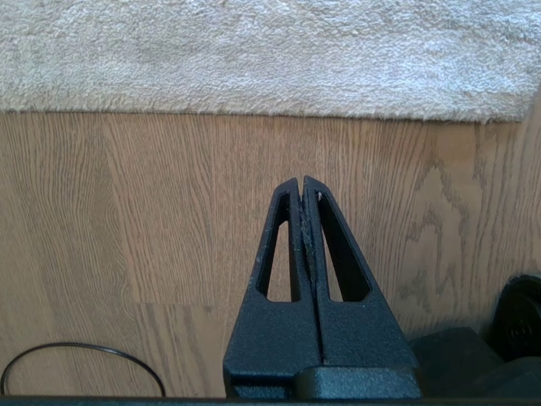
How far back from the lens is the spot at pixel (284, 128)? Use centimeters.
42.6 cm
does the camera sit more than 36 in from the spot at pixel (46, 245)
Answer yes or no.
no
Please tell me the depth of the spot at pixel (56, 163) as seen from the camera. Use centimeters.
45.7 cm
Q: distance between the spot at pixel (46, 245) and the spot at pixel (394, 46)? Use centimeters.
51.0 cm
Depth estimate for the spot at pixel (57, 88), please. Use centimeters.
41.0 cm
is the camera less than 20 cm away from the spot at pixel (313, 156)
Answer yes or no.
no
